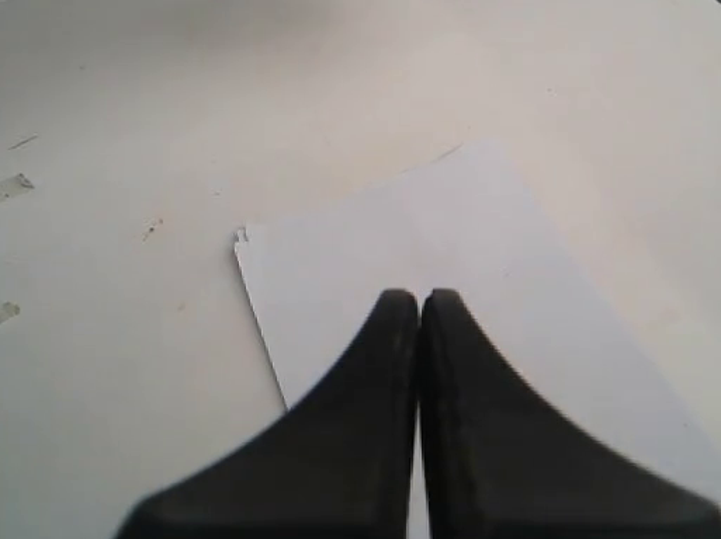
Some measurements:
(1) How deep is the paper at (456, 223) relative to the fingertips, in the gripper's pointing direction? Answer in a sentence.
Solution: Measured along the approach axis, the fingertips are short of the paper at (456, 223) by 37.9cm.
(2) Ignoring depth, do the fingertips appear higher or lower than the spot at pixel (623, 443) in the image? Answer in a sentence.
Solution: The fingertips are higher in the image.
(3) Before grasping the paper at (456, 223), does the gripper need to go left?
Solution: No
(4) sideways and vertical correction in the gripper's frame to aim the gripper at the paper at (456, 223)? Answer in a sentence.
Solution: Aligning the claw with the paper at (456, 223) in gripper coordinates takes 3.8cm to the right and 13.8cm down.
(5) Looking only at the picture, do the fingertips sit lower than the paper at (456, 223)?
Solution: Yes.
